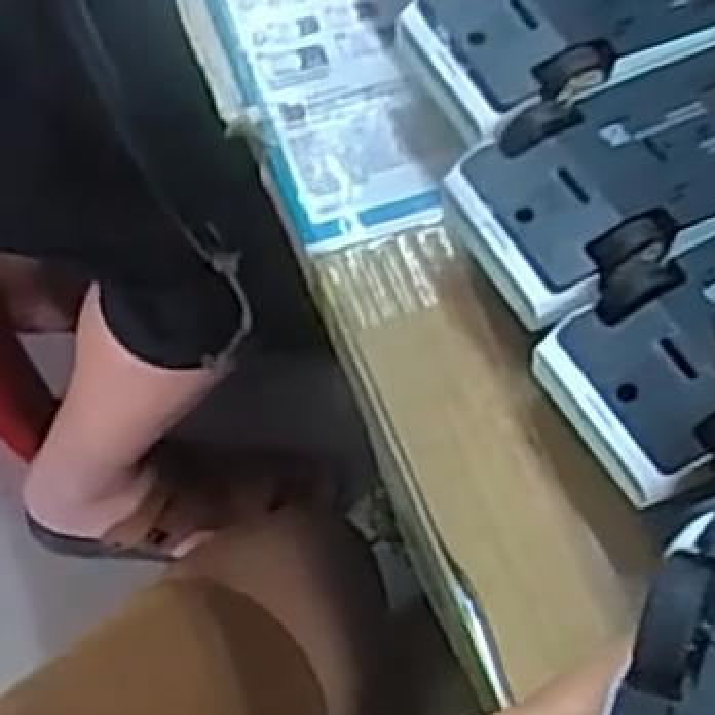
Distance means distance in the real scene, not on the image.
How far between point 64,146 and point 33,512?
454 millimetres

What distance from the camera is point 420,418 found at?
372mm

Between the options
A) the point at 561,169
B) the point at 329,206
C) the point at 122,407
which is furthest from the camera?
the point at 122,407

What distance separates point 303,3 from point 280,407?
66.0 centimetres

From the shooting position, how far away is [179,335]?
0.776 meters

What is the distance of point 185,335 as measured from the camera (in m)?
0.776

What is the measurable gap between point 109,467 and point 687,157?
661 mm

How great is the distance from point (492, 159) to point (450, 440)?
0.077 meters

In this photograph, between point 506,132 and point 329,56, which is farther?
point 329,56

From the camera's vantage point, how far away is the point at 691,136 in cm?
37.2

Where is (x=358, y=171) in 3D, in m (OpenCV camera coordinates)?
(0.000, -0.056, 0.407)

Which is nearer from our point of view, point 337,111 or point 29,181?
point 337,111

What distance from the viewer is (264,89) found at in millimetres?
423

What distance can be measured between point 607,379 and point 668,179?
60 millimetres

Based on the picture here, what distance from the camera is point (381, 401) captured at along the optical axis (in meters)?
0.377

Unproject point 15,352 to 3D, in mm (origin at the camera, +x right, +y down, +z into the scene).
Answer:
(-288, -5, 1089)

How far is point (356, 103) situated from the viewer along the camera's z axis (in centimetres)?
41.8

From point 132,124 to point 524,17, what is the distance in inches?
13.37

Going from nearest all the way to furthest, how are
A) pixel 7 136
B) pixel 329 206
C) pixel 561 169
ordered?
1. pixel 561 169
2. pixel 329 206
3. pixel 7 136

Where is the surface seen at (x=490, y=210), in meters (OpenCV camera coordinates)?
(0.035, -0.039, 0.359)

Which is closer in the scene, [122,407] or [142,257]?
[142,257]

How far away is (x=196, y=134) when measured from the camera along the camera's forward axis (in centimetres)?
68.0

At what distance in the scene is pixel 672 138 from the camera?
371mm
